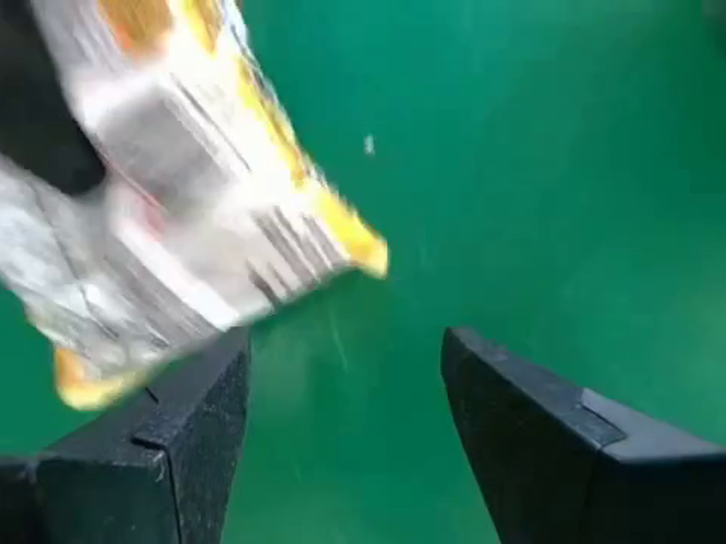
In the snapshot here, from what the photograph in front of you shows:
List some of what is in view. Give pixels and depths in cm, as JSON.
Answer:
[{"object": "packet", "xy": [180, 198], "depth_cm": 12.4}]

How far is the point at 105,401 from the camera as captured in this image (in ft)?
0.530

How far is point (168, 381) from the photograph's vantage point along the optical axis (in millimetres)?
74

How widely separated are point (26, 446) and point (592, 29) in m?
0.260

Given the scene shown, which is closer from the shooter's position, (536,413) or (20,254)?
(536,413)

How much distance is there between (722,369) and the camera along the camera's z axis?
0.555ft

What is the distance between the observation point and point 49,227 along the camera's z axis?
122mm

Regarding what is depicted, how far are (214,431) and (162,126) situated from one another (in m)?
0.077

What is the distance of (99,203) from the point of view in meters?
0.119

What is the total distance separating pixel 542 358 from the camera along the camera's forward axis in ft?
0.555

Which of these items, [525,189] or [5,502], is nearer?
[5,502]

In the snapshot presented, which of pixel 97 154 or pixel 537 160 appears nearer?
pixel 97 154

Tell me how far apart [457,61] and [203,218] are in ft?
0.400

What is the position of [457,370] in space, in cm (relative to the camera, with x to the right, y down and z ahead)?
(1.9, 2.0, 10.2)

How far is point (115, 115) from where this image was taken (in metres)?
0.110

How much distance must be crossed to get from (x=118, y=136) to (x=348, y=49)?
113mm

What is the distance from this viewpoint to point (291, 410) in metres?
0.164

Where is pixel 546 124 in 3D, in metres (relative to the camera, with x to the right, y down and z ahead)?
(0.067, -0.054, 0.188)
